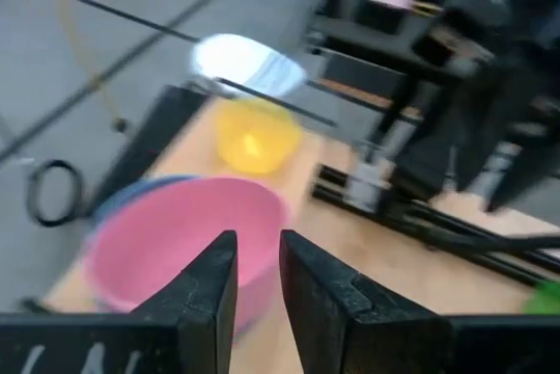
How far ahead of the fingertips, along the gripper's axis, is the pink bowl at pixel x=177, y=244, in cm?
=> The pink bowl at pixel x=177, y=244: 18.2 cm.
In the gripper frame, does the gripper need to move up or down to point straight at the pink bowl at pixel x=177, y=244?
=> Move the gripper down.
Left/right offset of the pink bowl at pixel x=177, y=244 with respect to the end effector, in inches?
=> About 2.4 in left, I think.
